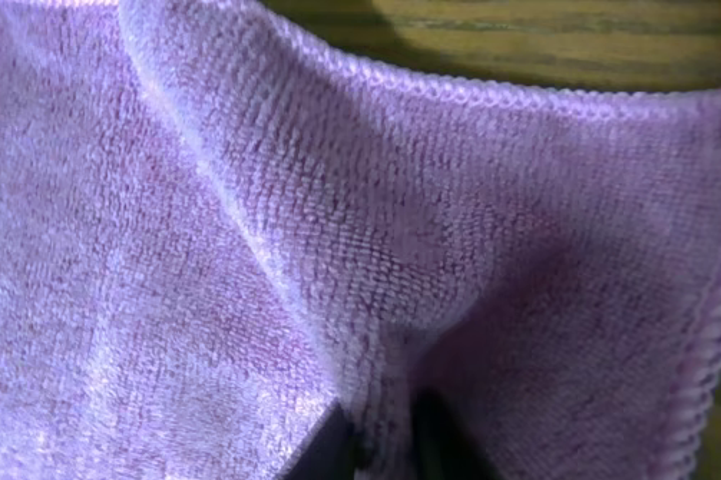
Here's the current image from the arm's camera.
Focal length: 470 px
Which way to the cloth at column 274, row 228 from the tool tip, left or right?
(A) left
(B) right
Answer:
A
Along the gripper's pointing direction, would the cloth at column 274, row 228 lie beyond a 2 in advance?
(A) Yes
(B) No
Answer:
B
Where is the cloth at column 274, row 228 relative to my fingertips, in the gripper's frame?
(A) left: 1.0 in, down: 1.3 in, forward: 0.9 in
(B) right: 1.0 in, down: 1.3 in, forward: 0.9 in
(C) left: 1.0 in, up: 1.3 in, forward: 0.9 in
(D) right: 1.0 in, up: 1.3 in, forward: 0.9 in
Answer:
C
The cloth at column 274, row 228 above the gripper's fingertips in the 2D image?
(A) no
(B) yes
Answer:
B
